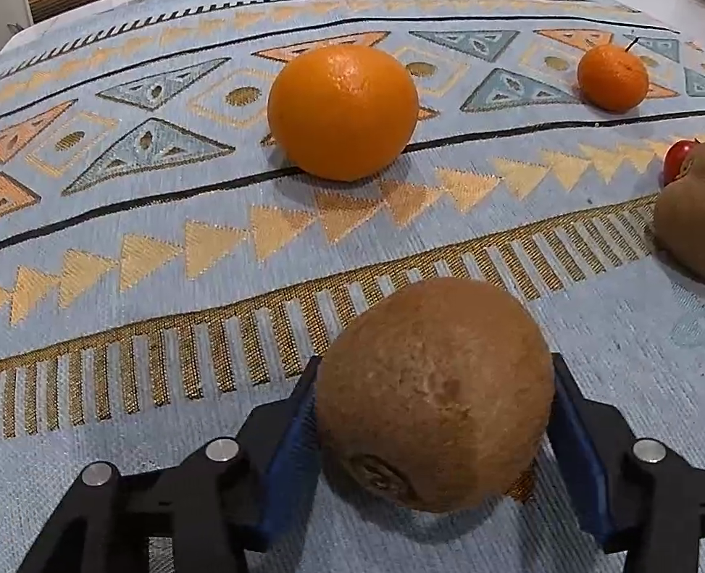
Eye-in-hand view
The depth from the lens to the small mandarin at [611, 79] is 20.4 centimeters.
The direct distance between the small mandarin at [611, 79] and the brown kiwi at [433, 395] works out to 22.6 centimeters.
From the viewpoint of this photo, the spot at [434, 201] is 17.4 centimeters away.
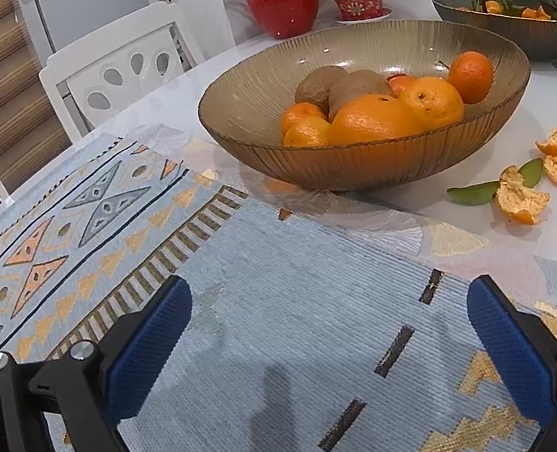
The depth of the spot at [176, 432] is 14.1 centimeters.
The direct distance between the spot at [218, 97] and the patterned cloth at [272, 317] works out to 20.3 centimeters.
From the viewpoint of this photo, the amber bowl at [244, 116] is 30.5 centimeters away.
